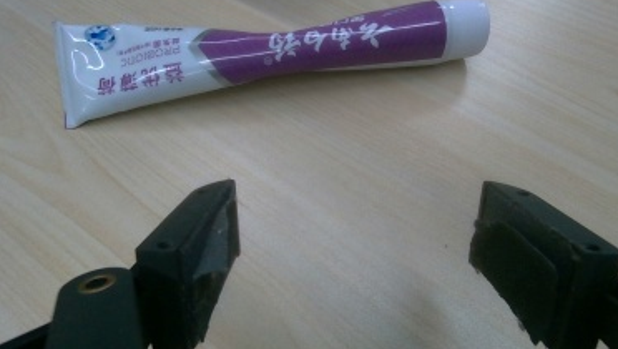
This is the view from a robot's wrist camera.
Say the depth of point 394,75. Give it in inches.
Around 7.2 in
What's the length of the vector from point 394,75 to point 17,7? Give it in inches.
Around 8.5 in
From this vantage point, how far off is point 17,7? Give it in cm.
Around 21.3 cm
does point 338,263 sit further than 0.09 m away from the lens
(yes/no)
Yes
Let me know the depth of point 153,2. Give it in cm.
Around 21.5 cm
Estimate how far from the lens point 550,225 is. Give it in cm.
Around 7.0 cm
